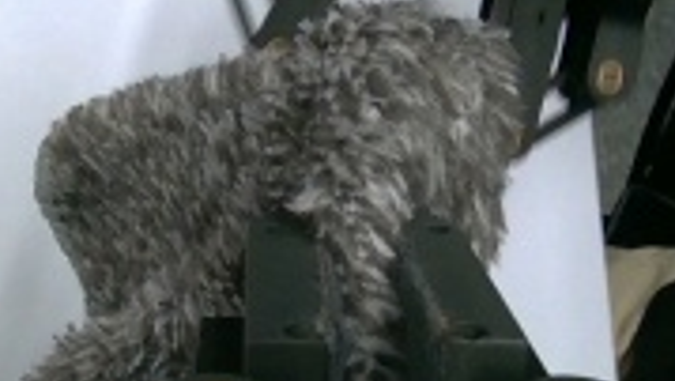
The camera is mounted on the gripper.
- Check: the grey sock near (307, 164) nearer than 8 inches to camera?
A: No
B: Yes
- B
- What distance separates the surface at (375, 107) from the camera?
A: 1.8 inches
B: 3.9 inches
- B
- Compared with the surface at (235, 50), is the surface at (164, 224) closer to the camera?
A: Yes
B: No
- A
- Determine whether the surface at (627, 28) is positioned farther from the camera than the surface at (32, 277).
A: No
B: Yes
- A
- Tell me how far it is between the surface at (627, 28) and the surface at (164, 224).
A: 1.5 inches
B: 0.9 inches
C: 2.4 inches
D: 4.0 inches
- D
